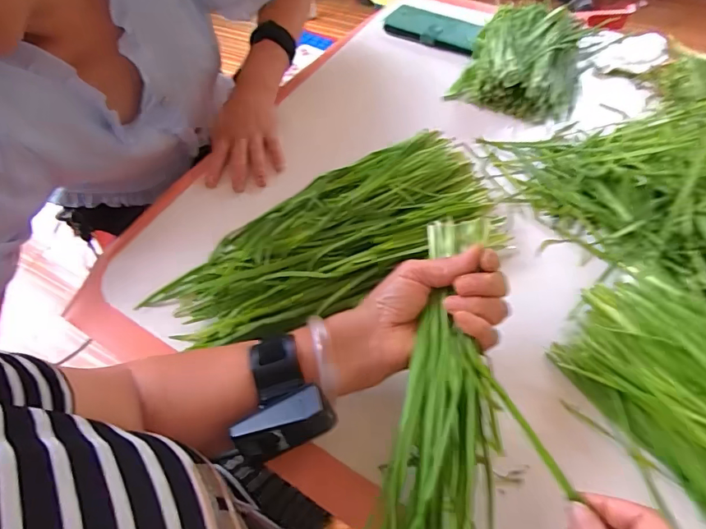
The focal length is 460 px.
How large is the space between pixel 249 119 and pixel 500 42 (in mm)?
355

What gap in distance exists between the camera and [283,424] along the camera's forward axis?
1.003 feet

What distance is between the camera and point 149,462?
0.239 metres

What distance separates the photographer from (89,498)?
0.674 feet

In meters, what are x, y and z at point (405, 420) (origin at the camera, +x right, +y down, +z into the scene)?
(0.036, 0.111, 0.333)

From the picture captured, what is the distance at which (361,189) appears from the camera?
467 millimetres

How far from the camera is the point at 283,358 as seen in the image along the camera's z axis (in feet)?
1.118

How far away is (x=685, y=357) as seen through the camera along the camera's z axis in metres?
0.384

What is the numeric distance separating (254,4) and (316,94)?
15.7 centimetres

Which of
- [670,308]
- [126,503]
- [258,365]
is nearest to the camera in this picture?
[126,503]

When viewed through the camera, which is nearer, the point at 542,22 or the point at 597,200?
the point at 597,200

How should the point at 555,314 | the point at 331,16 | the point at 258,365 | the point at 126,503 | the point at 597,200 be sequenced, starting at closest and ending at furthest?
the point at 126,503 → the point at 258,365 → the point at 555,314 → the point at 597,200 → the point at 331,16

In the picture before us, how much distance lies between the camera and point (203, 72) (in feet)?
1.916

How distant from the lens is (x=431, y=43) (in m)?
0.716

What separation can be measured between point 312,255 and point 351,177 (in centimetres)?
10.4

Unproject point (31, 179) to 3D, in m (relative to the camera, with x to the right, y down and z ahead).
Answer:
(-0.342, -0.090, 0.456)

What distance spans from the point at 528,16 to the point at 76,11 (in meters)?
0.614

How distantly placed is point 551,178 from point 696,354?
9.36 inches

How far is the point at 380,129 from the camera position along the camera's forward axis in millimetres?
706

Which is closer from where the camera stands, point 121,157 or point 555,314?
point 555,314

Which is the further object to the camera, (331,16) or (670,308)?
(331,16)

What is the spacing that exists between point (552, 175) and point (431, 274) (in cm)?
27.5

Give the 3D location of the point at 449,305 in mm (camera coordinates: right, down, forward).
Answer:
(71, 30, 351)
